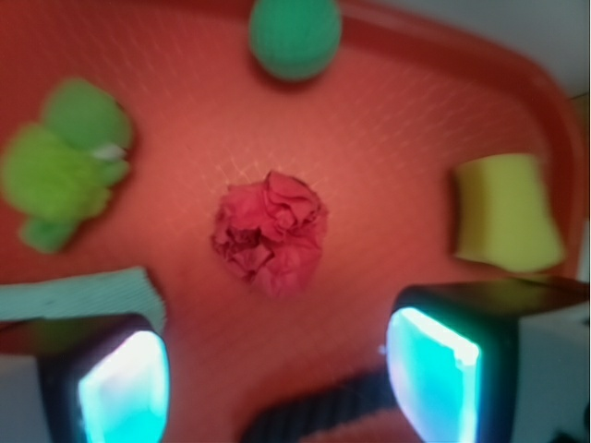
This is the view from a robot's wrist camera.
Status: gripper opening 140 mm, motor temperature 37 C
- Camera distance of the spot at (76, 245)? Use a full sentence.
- The spot at (76, 245) has a depth from the camera of 13.8 centimetres.
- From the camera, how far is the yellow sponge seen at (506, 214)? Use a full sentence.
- From the viewpoint of this photo, the yellow sponge seen at (506, 214) is 12.6 centimetres away.
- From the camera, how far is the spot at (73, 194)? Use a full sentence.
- The estimated depth of the spot at (73, 194) from the camera is 11.3 centimetres.
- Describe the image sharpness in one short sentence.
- The image is soft and somewhat blurry overall.
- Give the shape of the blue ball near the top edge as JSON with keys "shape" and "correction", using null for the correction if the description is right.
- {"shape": "round", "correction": "the ball is green, not blue"}
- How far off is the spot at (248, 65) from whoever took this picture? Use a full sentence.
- Measured from the camera, the spot at (248, 65) is 14.9 centimetres away.
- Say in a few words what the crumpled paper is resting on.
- the red tray
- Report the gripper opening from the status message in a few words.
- 140 mm
